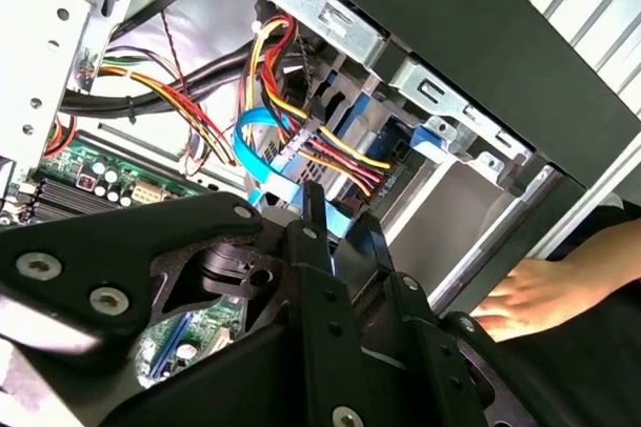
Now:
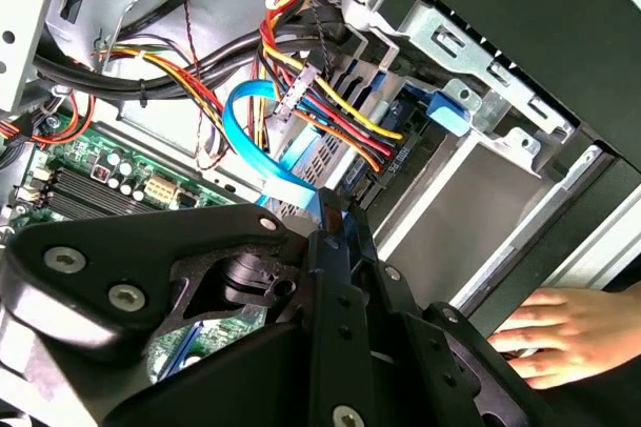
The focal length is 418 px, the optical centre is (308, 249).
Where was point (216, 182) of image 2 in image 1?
[199, 182]
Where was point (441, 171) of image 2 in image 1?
[422, 188]
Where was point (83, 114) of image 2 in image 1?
[66, 125]
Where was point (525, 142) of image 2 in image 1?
[492, 163]
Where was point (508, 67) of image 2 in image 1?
[480, 110]
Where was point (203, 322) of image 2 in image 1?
[192, 312]
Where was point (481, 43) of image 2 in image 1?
[457, 91]
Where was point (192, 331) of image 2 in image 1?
[182, 322]
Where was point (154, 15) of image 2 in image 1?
[130, 23]
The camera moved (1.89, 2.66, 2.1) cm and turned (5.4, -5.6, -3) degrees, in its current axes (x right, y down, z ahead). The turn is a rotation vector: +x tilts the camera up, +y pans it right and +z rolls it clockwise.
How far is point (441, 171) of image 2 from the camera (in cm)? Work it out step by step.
Same point in image 1: (422, 188)
Lens distortion: small
Corrected for the turn = (422, 188) rotated by (-5.4, 5.6, 3) degrees = (468, 234)
Parallax in y = 234 - 171 = 63 px
Pixels from centre = 234 - 249 = -15 px
Depth = (focal length · move down - pixels from centre · move ahead) / parallax = (418 · 2.66 - (-15) · 2.1) / 63 = (1111.88 - (-31.5)) / 63 = 1143.38 / 63 = 18.1 cm
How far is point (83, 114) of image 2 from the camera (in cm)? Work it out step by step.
Same point in image 1: (66, 125)
Lens distortion: small
Corrected for the turn = (66, 125) rotated by (-5.4, 5.6, 3) degrees = (128, 161)
Parallax in y = 161 - 114 = 47 px
Pixels from centre = 161 - 249 = -88 px
Depth = (focal length · move down - pixels from centre · move ahead) / parallax = (418 · 2.66 - (-88) · 2.1) / 47 = (1111.88 - (-184.8)) / 47 = 1296.68 / 47 = 27.6 cm
